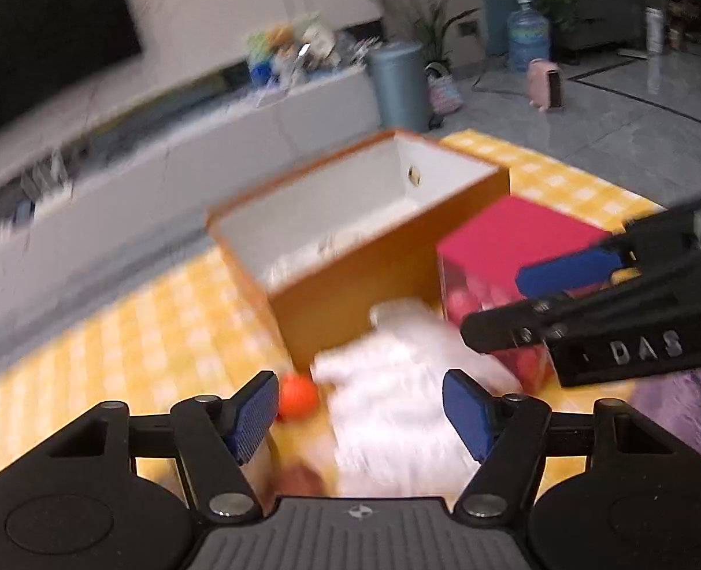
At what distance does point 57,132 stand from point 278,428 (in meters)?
1.79

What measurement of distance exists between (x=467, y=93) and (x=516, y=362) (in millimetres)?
2144

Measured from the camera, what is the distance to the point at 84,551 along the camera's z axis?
0.151ft

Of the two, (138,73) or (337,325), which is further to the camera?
(138,73)

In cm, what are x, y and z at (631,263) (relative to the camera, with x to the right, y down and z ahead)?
(13.2, -1.0, 17.1)

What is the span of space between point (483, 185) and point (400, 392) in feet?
0.75

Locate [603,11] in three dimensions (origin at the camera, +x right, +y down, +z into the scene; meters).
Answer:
(1.750, -1.900, 2.161)

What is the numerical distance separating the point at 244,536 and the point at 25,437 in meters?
0.58

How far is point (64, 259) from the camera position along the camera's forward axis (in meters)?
1.51

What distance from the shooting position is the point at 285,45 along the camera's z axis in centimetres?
170.8

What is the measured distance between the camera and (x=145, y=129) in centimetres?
169.5

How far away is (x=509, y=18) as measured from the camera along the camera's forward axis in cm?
216.7

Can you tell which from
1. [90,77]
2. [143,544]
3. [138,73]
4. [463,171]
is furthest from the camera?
[138,73]

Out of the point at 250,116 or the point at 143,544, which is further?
the point at 250,116

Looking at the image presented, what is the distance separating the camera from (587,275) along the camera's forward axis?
0.18 meters

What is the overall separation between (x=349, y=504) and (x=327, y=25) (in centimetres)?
219.2

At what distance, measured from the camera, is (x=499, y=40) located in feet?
7.61

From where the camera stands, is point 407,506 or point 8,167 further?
point 8,167

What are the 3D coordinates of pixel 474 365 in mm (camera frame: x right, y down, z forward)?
(102, 67, 341)

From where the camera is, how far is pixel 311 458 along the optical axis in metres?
0.36

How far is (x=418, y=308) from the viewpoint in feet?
1.34

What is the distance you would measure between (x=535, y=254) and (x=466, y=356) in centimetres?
10.3

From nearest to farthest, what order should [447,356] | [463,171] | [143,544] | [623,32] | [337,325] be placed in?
[143,544]
[447,356]
[337,325]
[463,171]
[623,32]
